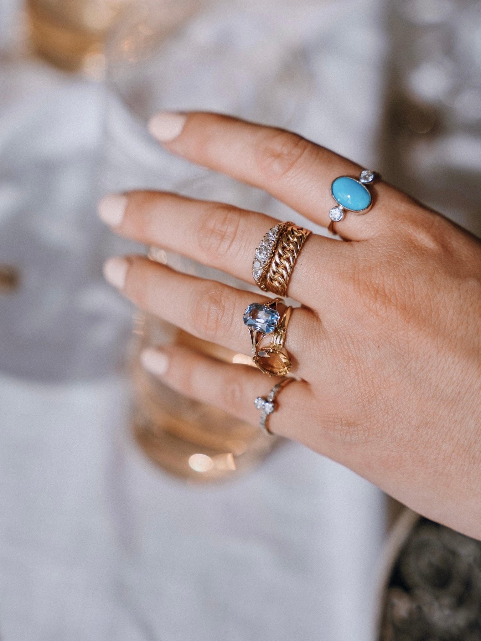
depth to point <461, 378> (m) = 0.200
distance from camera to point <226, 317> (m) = 0.211
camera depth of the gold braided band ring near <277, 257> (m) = 0.203
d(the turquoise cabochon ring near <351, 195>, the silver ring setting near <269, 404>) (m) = 0.057
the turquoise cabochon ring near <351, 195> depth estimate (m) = 0.205
